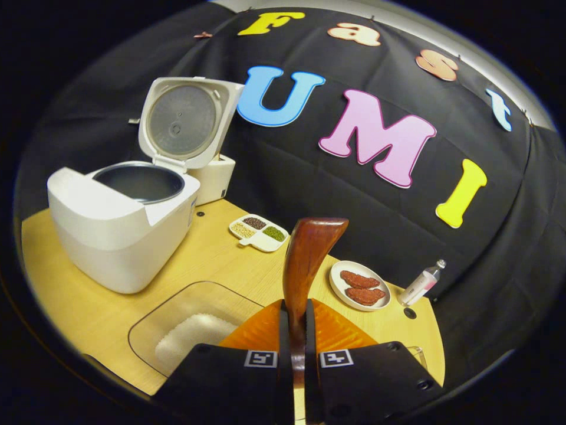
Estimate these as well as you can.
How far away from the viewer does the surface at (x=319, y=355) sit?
Approx. 2.3 inches.
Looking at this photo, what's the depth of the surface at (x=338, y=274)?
Approx. 19.0 inches.
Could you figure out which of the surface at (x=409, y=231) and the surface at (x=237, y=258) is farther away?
The surface at (x=409, y=231).
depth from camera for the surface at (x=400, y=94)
Approx. 18.3 inches.
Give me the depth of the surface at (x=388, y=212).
Approx. 23.8 inches.
